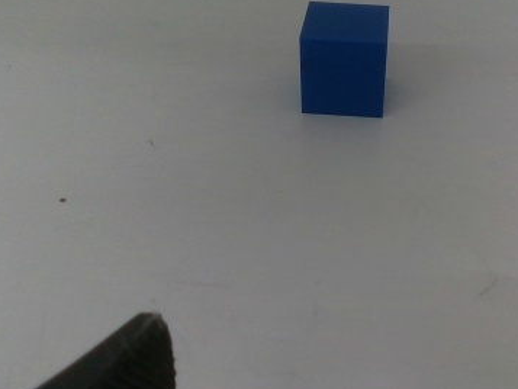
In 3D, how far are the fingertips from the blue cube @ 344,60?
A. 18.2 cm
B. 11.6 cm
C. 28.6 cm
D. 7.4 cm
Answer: C
